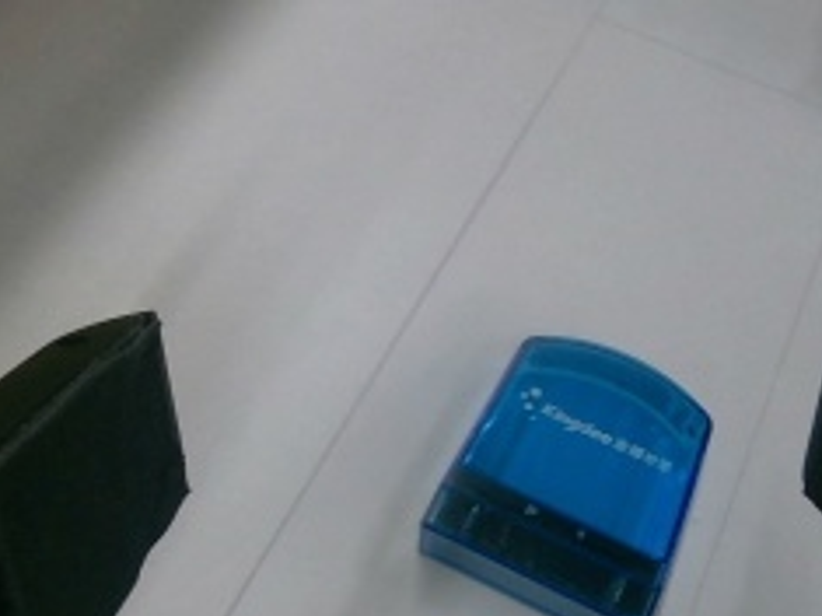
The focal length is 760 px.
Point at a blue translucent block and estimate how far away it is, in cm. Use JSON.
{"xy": [561, 505], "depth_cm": 15.8}
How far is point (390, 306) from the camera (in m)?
0.20
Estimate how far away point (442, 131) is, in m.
0.22
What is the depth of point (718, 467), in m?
0.19
